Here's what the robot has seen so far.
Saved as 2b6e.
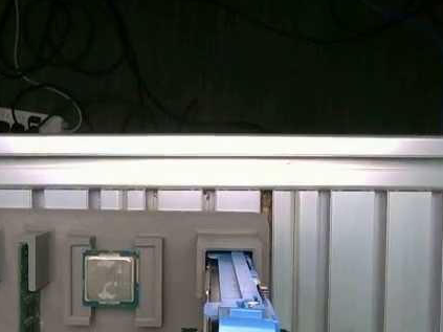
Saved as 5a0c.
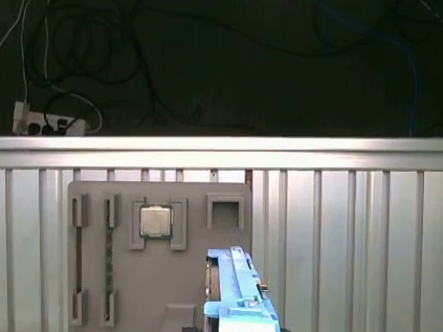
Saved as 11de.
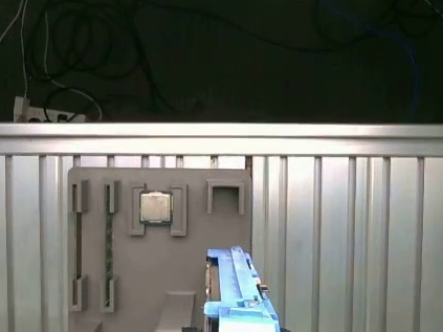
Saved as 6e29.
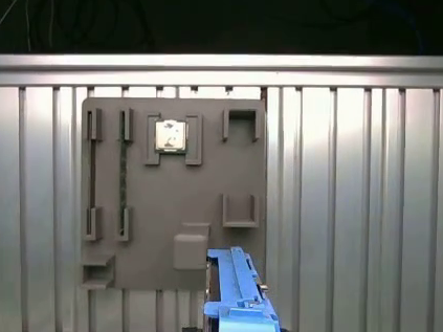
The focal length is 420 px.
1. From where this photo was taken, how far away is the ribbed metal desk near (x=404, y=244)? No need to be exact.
0.48 m
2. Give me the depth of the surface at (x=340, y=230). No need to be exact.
0.48 m
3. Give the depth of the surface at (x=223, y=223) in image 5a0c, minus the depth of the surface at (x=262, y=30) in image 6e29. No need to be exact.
-0.85 m
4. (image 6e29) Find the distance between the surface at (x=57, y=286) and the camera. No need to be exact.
0.48 m
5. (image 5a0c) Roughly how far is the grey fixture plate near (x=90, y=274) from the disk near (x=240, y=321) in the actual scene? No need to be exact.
0.38 m
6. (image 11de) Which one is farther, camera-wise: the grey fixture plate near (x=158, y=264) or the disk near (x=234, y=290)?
the grey fixture plate
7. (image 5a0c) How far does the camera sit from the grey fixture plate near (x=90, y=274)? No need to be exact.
0.46 m
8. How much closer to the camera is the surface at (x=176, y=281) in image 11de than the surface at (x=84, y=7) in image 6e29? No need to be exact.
0.85 m
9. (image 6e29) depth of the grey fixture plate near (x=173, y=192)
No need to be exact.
0.47 m
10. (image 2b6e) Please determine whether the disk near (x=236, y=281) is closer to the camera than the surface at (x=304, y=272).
yes
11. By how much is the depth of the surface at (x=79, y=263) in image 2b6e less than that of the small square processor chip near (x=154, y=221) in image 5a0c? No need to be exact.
0.19 m
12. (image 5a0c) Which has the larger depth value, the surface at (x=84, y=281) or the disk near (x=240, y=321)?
the surface at (x=84, y=281)
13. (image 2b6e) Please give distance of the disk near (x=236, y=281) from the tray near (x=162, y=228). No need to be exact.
0.10 m
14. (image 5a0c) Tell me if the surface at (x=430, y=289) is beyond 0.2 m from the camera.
yes
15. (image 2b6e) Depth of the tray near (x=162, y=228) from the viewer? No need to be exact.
0.28 m
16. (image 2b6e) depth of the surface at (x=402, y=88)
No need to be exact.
1.13 m
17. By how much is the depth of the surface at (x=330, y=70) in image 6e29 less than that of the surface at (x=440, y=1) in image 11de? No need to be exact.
0.85 m
